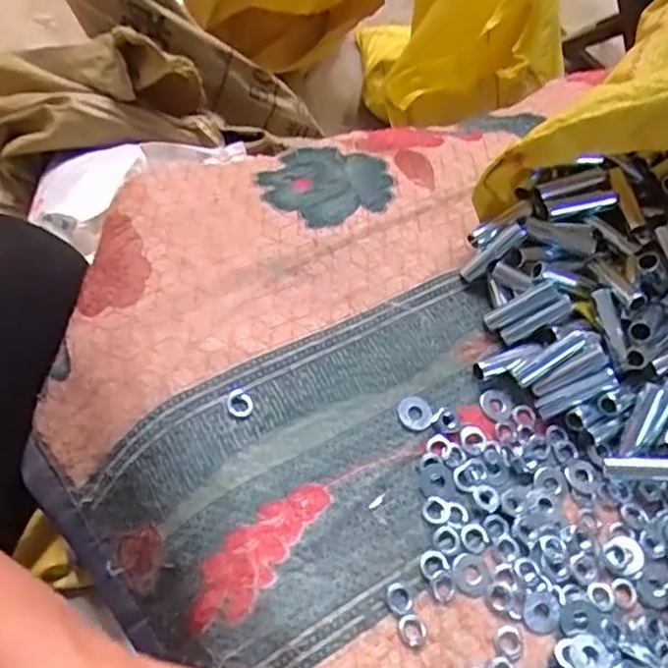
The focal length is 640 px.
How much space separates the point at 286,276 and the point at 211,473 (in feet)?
0.393

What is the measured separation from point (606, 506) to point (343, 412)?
0.145m

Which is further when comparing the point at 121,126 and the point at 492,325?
the point at 121,126

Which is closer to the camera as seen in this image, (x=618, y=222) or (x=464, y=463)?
(x=464, y=463)

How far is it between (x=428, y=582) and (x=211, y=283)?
18.9 centimetres

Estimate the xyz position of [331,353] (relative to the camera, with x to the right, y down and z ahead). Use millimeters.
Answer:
(-1, 10, 349)

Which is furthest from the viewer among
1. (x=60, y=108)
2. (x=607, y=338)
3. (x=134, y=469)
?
(x=60, y=108)

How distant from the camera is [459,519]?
1.048 feet

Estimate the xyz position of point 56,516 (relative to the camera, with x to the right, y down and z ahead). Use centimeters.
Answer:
(-14.9, 9.8, 34.6)

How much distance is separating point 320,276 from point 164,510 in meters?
0.153

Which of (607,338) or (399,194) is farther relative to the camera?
(399,194)

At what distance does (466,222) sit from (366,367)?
4.99 inches

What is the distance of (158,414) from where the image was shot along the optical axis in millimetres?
316

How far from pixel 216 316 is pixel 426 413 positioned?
4.86 inches

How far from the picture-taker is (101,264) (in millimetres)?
357

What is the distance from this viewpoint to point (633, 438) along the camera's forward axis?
0.343 metres

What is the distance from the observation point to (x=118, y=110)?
69.8 centimetres

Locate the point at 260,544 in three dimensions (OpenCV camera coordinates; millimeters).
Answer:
(-33, 96, 293)

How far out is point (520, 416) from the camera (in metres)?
0.353

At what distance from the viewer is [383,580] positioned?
11.82 inches

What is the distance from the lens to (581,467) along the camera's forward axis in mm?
343

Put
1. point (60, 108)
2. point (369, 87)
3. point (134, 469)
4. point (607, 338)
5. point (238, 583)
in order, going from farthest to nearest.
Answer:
point (369, 87) → point (60, 108) → point (607, 338) → point (134, 469) → point (238, 583)

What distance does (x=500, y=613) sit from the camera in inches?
11.90
